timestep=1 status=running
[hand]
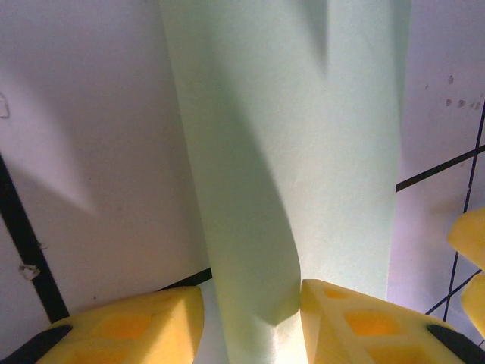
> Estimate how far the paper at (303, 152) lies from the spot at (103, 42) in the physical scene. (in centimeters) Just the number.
6.2
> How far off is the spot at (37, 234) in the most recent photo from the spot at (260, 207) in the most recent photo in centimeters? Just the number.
5.7
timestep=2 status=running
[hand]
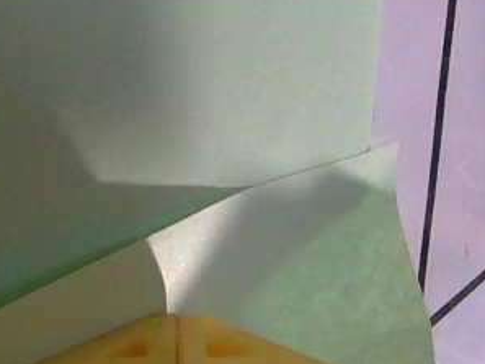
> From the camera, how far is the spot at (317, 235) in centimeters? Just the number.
11.9
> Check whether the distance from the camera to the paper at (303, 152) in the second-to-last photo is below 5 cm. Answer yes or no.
no
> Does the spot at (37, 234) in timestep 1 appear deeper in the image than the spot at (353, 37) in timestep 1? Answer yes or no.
no
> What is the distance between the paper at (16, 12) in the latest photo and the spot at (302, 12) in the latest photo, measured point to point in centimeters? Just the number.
5.0
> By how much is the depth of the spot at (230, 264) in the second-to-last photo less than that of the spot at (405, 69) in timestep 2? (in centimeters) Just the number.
3.8
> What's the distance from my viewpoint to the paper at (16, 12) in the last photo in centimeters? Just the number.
6.3
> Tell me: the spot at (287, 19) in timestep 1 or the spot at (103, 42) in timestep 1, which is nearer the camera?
spot at (103, 42) in timestep 1
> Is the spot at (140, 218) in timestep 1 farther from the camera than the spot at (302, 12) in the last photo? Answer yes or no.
no
